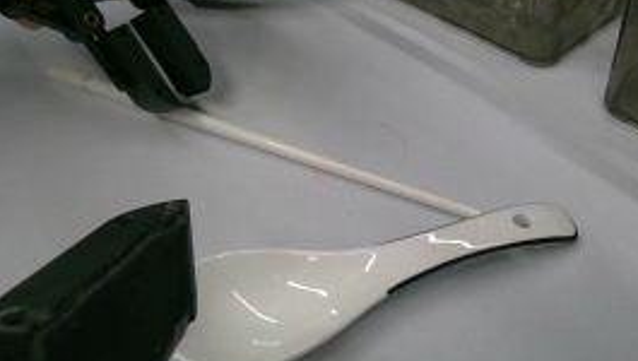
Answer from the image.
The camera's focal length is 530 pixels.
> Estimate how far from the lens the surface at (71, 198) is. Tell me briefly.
Close to 23.5cm.
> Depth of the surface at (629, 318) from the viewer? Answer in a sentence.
It's roughly 14.3cm from the lens.
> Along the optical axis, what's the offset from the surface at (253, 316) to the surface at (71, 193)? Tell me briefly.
7.1cm farther.
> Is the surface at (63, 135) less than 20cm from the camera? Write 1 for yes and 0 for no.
0
